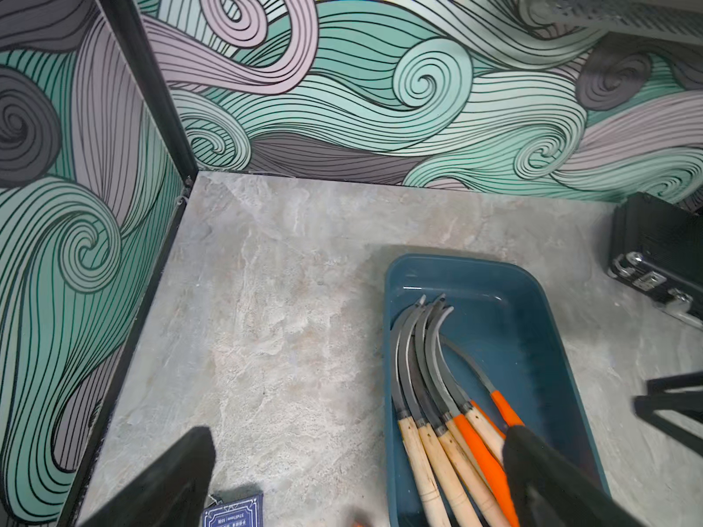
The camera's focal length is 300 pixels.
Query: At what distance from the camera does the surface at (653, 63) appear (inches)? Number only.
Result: 17.9
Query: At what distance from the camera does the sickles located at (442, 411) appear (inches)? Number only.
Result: 15.6
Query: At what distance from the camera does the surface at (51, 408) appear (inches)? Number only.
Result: 13.4
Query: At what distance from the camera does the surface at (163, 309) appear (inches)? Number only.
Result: 17.6
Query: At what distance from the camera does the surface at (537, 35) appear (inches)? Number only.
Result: 17.0
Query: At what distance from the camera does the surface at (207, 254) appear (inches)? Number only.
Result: 19.7
